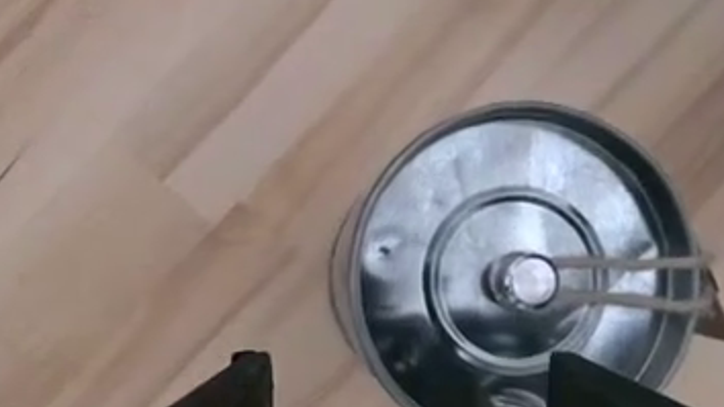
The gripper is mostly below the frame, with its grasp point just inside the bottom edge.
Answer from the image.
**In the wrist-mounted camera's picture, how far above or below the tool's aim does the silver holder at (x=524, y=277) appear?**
0.3 inches up

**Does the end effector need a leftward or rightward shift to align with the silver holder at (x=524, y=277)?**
Right

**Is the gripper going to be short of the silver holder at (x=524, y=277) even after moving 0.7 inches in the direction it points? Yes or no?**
Yes

